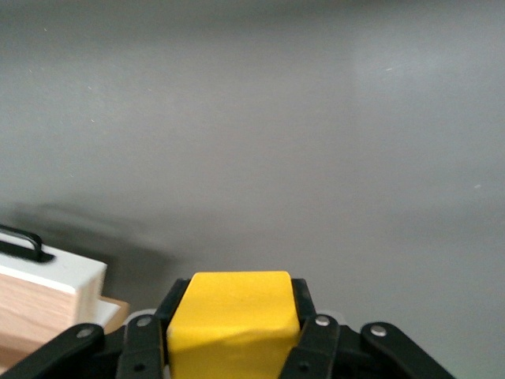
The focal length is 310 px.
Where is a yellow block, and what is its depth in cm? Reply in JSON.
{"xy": [233, 328], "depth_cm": 10.6}
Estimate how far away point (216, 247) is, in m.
0.578
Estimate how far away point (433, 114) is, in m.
0.503
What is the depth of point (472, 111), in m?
0.499
